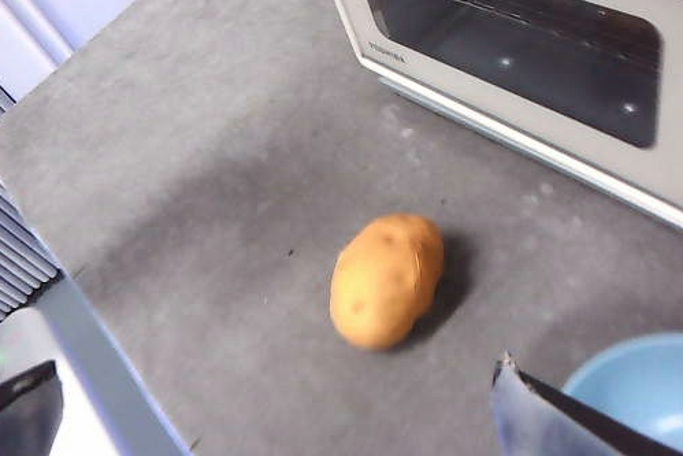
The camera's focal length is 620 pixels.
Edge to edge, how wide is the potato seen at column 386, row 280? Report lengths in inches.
2.6 inches.
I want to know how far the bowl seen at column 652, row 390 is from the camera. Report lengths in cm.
31.7 centimetres.
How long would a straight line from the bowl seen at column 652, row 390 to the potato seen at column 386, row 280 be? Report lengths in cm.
14.9 centimetres.
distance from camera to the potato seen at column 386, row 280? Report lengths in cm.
37.9 centimetres.
